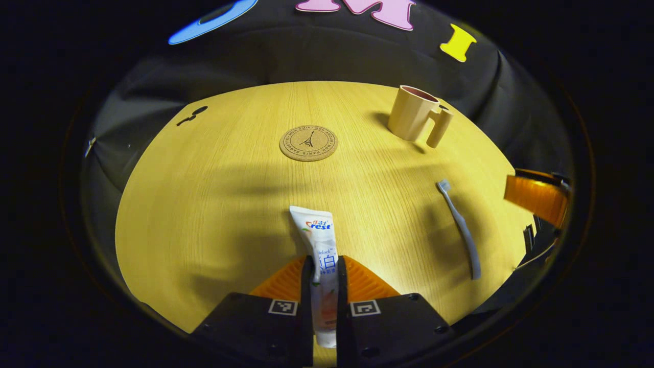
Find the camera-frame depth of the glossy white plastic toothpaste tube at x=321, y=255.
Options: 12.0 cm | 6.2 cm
12.0 cm
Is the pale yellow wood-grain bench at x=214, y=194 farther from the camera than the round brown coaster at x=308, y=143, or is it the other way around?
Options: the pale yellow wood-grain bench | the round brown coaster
the round brown coaster
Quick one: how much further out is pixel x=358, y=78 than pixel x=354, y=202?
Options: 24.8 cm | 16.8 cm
24.8 cm
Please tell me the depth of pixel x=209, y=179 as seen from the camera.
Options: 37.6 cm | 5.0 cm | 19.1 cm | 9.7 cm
19.1 cm
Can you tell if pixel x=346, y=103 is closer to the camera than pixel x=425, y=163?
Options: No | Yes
No
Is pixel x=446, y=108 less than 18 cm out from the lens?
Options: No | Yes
No
